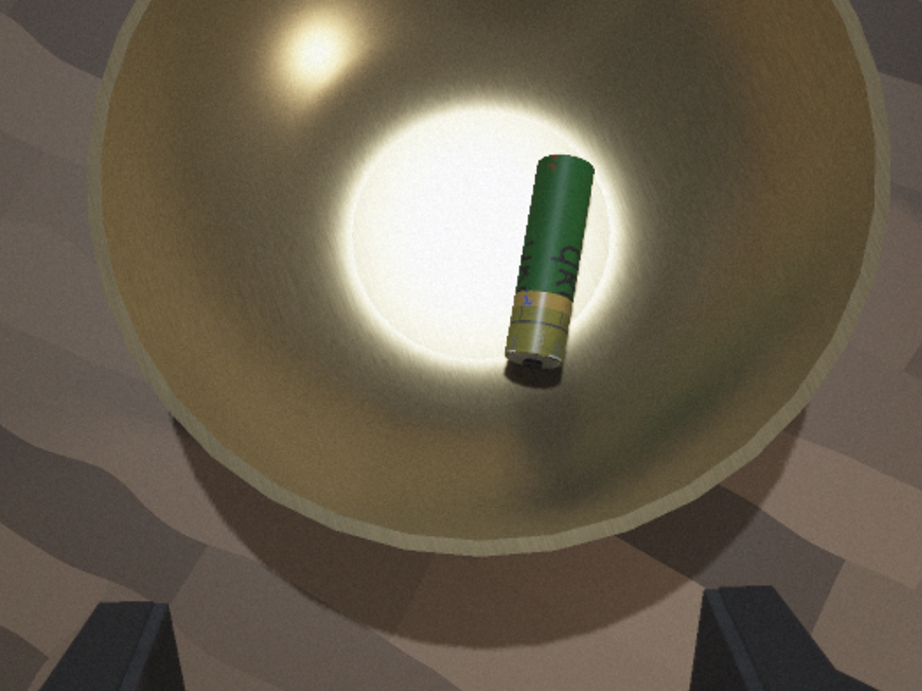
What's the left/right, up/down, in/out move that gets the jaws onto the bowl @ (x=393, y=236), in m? left by 0.009 m, then up by 0.021 m, then forward by 0.135 m
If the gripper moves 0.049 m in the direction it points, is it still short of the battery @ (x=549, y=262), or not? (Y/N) Y
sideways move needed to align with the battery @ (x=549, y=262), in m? right by 0.028 m
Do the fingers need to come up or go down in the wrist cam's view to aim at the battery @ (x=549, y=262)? up
